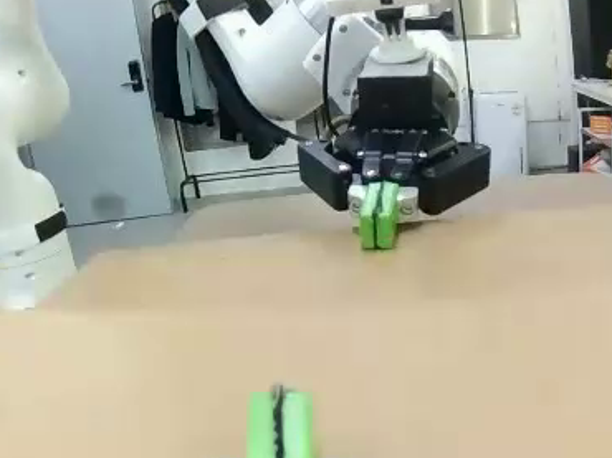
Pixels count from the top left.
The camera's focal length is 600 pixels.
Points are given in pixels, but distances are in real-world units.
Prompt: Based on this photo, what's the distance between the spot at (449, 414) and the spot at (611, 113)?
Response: approximately 127.4 in

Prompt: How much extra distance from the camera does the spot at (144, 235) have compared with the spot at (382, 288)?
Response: approximately 134.2 in

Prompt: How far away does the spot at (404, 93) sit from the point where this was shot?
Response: approximately 14.8 in

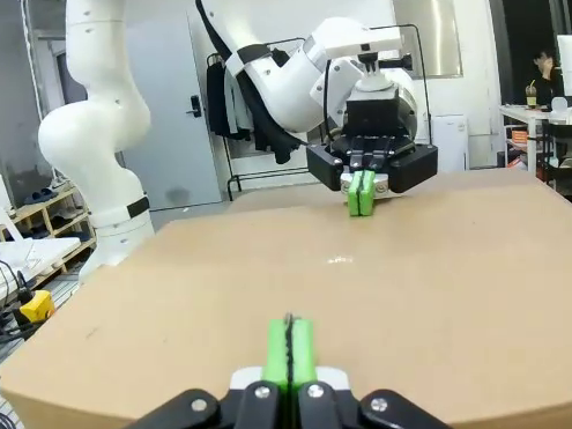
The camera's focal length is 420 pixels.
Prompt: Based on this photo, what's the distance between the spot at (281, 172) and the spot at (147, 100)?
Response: approximately 61.0 in

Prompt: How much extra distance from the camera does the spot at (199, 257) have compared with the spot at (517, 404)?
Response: approximately 6.1 in

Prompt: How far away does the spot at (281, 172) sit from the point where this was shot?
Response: approximately 165.4 in

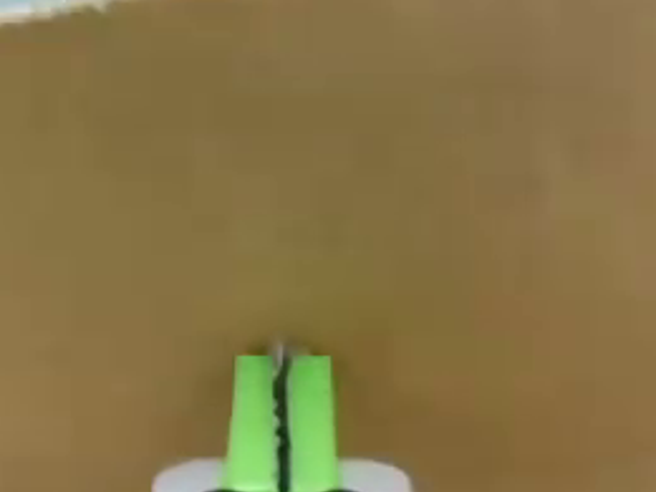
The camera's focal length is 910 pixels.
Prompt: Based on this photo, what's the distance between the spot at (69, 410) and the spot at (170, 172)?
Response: approximately 2.4 in

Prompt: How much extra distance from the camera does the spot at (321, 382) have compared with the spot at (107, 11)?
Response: approximately 1.2 in

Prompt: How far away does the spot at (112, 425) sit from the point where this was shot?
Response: approximately 6.6 in

